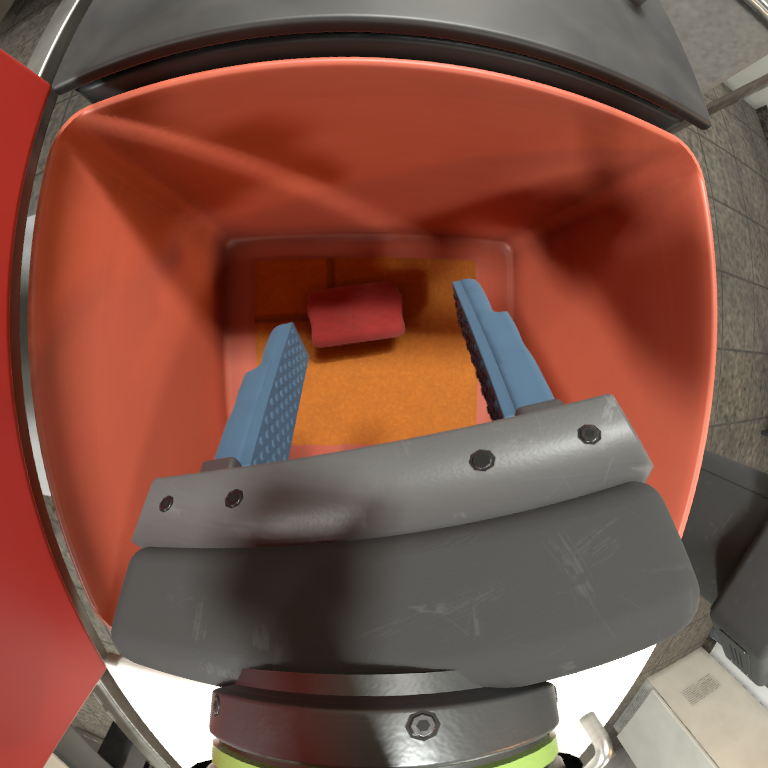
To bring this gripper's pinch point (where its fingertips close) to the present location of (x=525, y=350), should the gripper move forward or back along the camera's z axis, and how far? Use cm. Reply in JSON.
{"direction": "back", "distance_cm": 5.3}

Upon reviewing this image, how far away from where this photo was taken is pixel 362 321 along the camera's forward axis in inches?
12.80

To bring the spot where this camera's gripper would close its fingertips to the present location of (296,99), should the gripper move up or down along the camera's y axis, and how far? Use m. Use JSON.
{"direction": "up", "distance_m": 0.099}

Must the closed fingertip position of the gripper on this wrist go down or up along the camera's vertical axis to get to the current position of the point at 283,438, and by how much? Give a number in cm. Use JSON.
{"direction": "down", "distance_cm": 4.5}

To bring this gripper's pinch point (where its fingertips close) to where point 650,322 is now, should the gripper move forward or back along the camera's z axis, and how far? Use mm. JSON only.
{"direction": "forward", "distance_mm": 28}

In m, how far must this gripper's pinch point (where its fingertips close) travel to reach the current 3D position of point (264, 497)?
0.099

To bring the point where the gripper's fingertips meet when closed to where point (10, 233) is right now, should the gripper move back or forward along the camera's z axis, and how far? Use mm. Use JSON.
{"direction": "back", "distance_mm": 76}

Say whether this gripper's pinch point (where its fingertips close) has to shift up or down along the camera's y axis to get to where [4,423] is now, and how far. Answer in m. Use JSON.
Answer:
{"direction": "down", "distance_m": 0.041}

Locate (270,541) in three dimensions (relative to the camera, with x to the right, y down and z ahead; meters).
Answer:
(-0.021, 0.029, 0.060)

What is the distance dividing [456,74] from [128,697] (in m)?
0.358

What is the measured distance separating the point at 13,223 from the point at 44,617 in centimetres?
15.3

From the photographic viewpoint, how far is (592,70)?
100 mm

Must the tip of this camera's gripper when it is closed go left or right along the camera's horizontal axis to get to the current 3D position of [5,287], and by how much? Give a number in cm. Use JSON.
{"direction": "left", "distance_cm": 13.4}

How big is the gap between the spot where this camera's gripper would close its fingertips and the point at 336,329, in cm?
17.9

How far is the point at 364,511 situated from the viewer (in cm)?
6.1

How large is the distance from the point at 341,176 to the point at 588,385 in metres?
0.234

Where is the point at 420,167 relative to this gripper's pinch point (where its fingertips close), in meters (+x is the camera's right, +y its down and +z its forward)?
(0.026, -0.110, 0.051)

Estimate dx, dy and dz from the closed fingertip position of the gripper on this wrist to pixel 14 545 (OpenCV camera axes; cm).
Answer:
(-13.3, 8.6, -7.6)

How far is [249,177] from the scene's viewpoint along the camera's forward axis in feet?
0.678

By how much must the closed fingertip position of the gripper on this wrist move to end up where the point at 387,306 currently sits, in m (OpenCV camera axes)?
(0.007, -0.043, 0.171)
